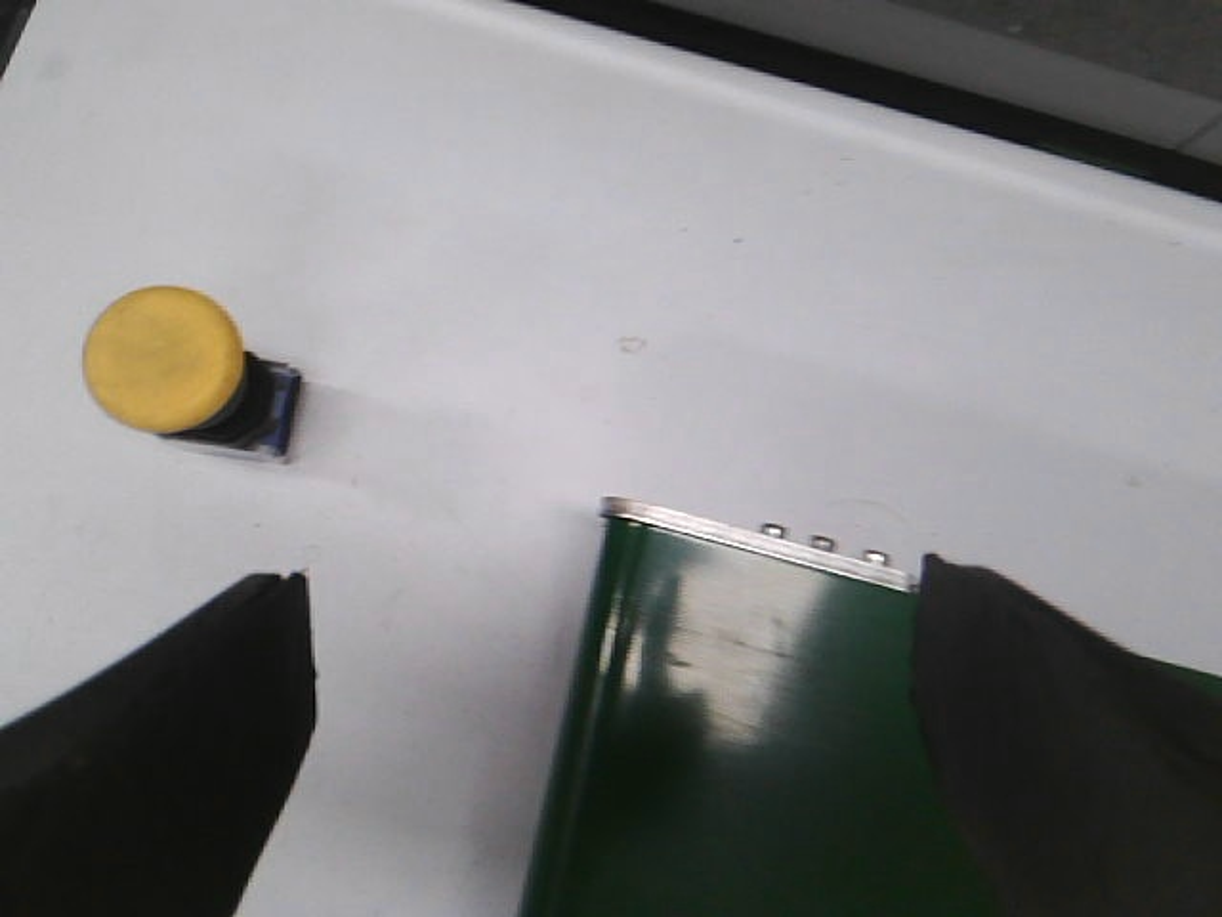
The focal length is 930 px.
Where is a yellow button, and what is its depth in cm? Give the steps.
Pixel: (163, 352)
Edges: (164, 287), (164, 432)
Apparent size = 432 − 287 = 145 px
Real size ≈ 3.7 cm
Depth = focal length × real size / apparent size = 930 × 3.7 / 145 = 23.7 cm
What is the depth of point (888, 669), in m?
0.240
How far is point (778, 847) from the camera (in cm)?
22.8
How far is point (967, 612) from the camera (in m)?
0.102
